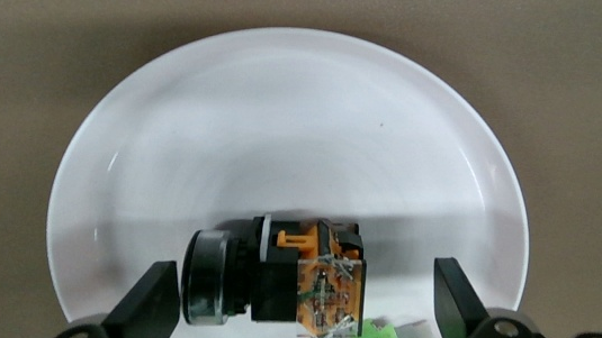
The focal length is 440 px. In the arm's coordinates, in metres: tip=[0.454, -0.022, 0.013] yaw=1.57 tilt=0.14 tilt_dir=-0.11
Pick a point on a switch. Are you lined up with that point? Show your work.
Switch: pixel (273, 274)
Going straight down, the gripper lands at: (305, 267)
Gap right in the picture ≈ -0.011 m
Gap up in the picture ≈ 0.004 m
Picture right, in the arm's axes = (cos(yaw), sin(yaw)) = (cos(1.57), sin(1.57)) = (0.001, 1.000)
Picture up, in the arm's axes = (-sin(yaw), cos(yaw)) = (-1.000, 0.001)
Move = gap right × picture right + gap up × picture up = -0.011 × (0.001, 1.000) + 0.004 × (-1.000, 0.001) = (-0.004, -0.011) m
Target = tip + move = (0.454, -0.022) + (-0.004, -0.011) = (0.450, -0.033) m
Length of the move = √((-0.004)² + (-0.011)²) = 0.012 m
Lined up (within 0.02 m)? 0.012 < 0.02, so yes
